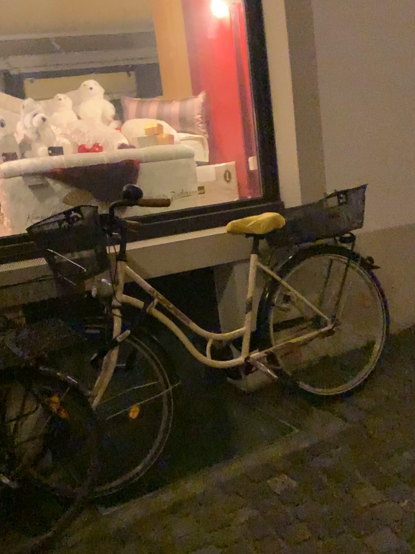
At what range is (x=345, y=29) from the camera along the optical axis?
3.38 m

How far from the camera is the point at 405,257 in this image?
12.1ft

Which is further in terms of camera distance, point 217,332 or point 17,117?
point 217,332

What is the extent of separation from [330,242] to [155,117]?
104 cm

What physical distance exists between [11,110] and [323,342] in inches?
68.2

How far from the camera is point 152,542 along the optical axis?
85.8 inches

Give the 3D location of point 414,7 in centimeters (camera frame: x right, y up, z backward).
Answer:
(108, 140, -356)

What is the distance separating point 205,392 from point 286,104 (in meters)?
1.47

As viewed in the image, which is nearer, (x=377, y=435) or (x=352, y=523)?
(x=352, y=523)

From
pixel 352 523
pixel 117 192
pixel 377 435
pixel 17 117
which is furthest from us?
pixel 117 192

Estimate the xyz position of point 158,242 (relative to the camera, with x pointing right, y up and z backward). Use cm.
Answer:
(-22, 16, -298)

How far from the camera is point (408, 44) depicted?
11.7ft

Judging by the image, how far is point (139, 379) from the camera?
119 inches

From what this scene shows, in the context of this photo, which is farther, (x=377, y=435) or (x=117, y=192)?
(x=117, y=192)

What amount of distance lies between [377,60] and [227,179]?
0.98 meters

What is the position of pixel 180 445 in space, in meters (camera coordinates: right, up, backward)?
(-0.12, -0.74, -2.86)

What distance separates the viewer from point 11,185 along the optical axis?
117 inches

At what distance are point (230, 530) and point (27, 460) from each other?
2.37ft

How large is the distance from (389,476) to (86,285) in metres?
1.30

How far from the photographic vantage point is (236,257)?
303cm

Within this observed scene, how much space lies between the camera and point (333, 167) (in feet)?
11.2

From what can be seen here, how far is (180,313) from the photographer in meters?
3.06

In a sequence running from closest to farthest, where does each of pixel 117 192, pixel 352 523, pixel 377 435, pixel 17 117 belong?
pixel 352 523 → pixel 377 435 → pixel 17 117 → pixel 117 192
